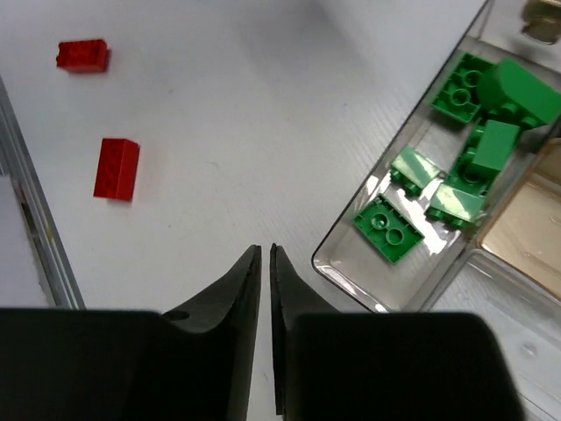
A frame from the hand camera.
### If the green lego at (380, 223) were pushed straight away from the green brick at (517, 98), which way would it move from the camera's view, left or right?
Left

### Which side edge, left or right, could the green brick at (517, 98) reach only after the longer sideways trip?
Left

### Of the two upright gridlines in a rule-of-thirds overlay, which one, left or right, is more distant from the green lego at (380, 223)?
Left

